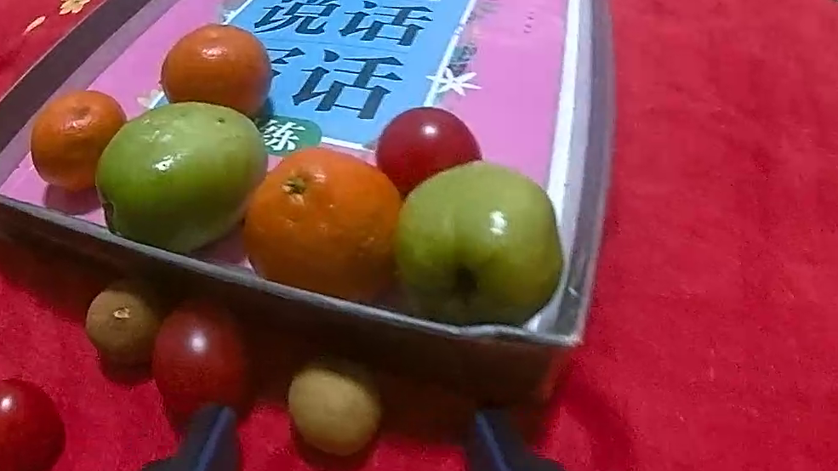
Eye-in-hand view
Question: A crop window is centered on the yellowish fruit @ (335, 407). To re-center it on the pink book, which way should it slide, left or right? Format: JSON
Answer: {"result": "right"}

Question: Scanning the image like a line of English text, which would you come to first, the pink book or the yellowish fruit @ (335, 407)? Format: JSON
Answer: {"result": "the yellowish fruit"}

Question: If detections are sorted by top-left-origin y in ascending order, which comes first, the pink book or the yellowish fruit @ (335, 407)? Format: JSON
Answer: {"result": "the pink book"}

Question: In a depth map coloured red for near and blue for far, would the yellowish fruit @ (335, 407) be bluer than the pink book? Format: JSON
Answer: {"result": "no"}

